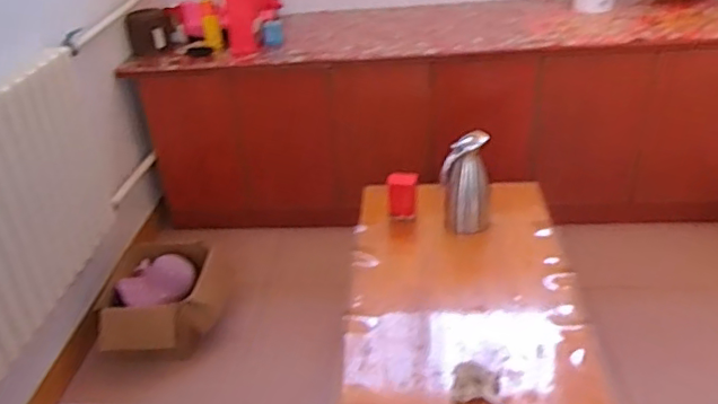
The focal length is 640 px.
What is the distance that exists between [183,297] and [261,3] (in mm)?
1199

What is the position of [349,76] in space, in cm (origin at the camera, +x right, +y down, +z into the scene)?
(-4.1, -49.4, 248.0)

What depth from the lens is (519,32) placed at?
2.52 meters

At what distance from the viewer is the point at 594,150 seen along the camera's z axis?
260.8 cm

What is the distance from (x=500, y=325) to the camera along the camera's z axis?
1.65 metres

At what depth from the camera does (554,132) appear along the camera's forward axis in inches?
100.71

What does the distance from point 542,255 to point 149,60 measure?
163.2 centimetres

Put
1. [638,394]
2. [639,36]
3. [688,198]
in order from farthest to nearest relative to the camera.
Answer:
[688,198]
[639,36]
[638,394]

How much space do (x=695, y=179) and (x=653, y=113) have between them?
341mm

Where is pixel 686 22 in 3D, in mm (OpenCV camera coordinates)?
(1223, -679, 2469)

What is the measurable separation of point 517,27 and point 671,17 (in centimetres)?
57.2

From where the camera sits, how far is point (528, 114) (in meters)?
2.52

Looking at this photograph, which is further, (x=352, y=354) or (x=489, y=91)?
(x=489, y=91)

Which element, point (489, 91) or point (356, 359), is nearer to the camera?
point (356, 359)

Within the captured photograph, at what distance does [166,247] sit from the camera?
7.971 ft

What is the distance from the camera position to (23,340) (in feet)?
5.40

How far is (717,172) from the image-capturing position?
258.3 centimetres

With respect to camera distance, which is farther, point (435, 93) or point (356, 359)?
point (435, 93)

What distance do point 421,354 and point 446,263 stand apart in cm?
54.3

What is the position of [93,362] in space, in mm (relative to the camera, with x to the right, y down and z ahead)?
(-855, 515, 1999)

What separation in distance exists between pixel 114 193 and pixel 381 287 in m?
1.02

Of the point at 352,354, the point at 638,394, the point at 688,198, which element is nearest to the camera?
the point at 352,354

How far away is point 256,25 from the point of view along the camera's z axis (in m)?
2.51
